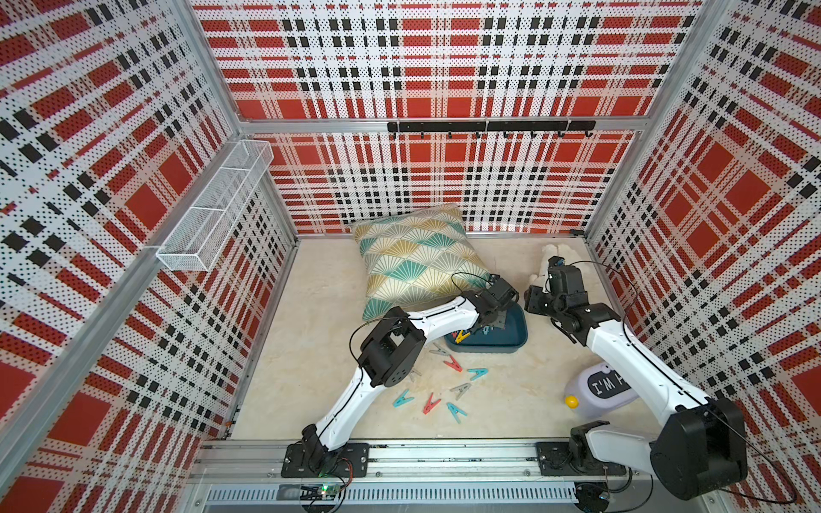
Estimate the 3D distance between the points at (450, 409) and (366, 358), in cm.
35.1
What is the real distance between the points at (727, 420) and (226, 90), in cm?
122.0
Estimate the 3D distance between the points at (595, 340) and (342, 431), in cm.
51.7
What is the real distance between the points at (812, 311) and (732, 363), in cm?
20.2
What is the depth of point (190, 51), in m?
0.754
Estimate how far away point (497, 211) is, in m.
1.229
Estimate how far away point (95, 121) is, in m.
0.538
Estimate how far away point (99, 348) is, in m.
0.510
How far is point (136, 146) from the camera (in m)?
0.611
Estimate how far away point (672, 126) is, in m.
0.862
